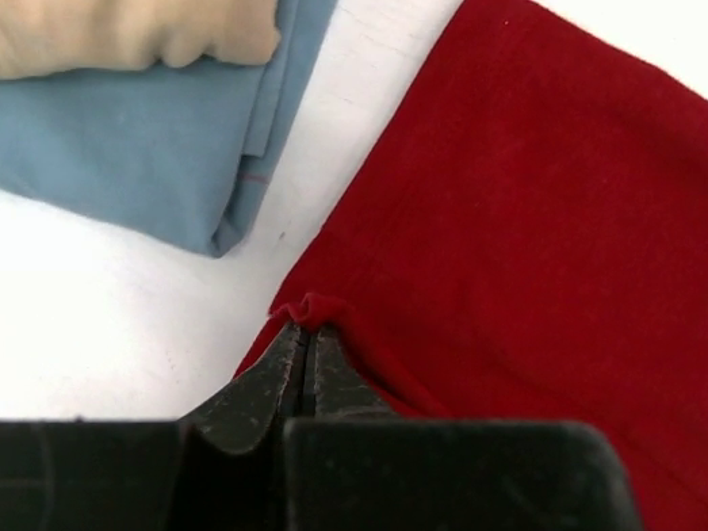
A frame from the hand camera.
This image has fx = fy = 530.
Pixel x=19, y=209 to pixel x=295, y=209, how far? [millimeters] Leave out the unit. 122
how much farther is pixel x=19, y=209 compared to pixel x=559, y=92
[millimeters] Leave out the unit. 40
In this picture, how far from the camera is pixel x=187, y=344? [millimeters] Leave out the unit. 202
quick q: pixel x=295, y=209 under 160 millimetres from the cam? No.
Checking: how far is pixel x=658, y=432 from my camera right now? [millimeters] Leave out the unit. 169
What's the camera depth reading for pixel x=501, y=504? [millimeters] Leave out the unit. 31
